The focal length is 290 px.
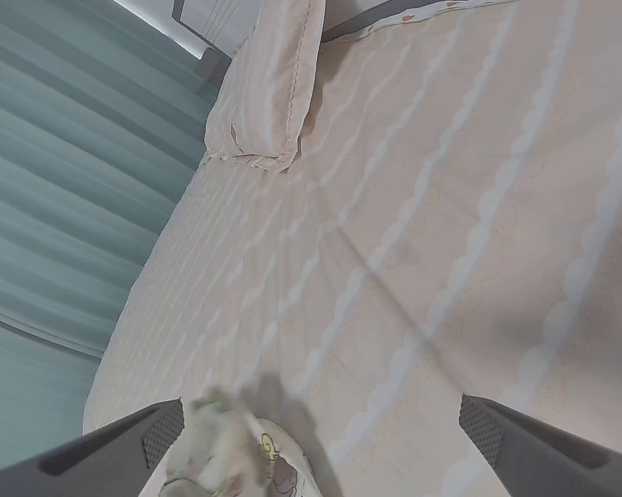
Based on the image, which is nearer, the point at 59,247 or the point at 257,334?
the point at 257,334

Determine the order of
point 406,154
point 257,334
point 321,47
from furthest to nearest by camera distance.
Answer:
point 321,47 → point 257,334 → point 406,154

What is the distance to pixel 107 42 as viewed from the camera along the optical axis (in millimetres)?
1087

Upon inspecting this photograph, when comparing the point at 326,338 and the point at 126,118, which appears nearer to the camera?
the point at 326,338

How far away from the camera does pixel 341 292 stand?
270mm

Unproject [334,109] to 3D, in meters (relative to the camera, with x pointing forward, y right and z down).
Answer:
(0.450, 0.037, -0.225)

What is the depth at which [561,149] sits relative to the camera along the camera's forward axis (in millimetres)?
168

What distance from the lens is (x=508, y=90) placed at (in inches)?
8.73

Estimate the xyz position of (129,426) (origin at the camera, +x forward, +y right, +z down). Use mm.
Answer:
(61, -47, 46)

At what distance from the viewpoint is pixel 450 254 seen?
8.18 inches

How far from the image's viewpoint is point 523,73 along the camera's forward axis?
214mm

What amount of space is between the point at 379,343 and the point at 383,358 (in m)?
0.013

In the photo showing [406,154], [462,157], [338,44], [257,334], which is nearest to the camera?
[462,157]

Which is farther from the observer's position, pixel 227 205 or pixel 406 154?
pixel 227 205

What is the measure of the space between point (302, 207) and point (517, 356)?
11.81 inches

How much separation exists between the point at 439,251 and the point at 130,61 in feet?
5.549

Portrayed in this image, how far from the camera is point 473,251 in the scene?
19.5cm

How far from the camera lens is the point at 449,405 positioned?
0.159 m

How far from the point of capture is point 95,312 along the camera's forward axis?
1418 millimetres

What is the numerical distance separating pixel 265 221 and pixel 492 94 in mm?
341

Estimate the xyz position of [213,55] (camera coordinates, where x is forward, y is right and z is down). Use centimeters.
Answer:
(116.9, -44.5, -88.7)

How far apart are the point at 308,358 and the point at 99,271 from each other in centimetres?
160.0

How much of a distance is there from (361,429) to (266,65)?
0.565 meters
